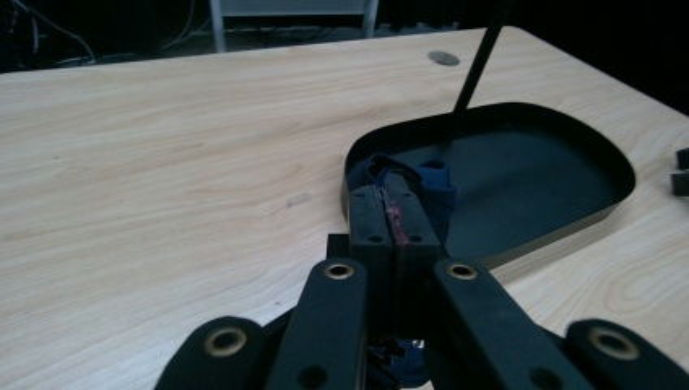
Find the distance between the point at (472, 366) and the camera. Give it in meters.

0.054 meters

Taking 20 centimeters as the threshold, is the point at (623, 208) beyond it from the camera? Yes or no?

Yes

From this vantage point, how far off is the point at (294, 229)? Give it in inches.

10.7 inches

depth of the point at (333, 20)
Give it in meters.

2.038 meters

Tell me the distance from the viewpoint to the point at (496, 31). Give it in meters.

0.288 meters

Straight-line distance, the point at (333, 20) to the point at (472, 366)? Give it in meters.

2.243 meters

